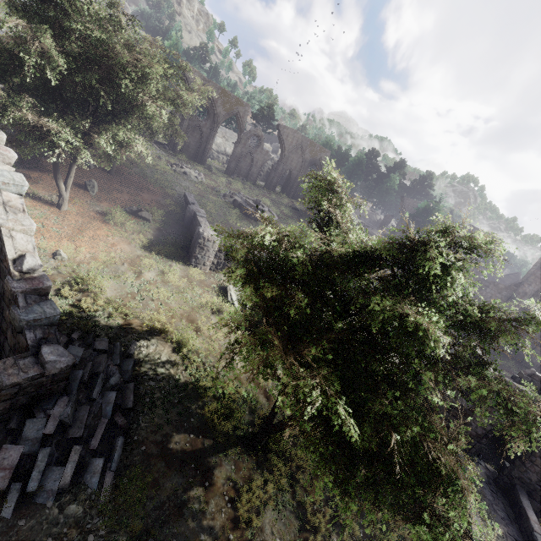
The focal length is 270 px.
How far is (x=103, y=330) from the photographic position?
1088cm

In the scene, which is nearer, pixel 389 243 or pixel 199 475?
pixel 389 243

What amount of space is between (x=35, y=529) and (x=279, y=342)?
23.4ft

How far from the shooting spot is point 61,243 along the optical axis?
1326 centimetres

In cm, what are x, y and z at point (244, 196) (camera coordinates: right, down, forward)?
(-323, -927, 3391)

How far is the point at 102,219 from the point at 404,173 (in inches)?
3118

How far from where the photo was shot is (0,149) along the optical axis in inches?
331

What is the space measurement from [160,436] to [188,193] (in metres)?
21.3

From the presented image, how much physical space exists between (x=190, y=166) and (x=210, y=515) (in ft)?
111

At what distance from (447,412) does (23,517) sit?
59.0ft

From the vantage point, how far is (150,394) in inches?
376

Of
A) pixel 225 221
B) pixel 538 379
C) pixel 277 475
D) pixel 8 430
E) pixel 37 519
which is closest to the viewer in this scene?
pixel 37 519

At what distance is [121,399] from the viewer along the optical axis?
895cm

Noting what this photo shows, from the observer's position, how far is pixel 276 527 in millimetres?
8359

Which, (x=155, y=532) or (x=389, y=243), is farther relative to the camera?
(x=155, y=532)

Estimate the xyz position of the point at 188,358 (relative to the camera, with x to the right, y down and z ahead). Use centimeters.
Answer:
(-356, 381, 1167)

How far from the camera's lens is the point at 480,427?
47.3 feet

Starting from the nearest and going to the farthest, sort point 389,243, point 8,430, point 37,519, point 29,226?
point 389,243 < point 37,519 < point 8,430 < point 29,226

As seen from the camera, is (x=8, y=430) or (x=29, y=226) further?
(x=29, y=226)

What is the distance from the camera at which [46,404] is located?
7.27 meters

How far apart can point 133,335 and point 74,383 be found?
10.8 feet

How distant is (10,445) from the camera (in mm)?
6559

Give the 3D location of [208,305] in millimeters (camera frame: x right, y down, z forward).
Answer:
(-3478, 1964, 15141)
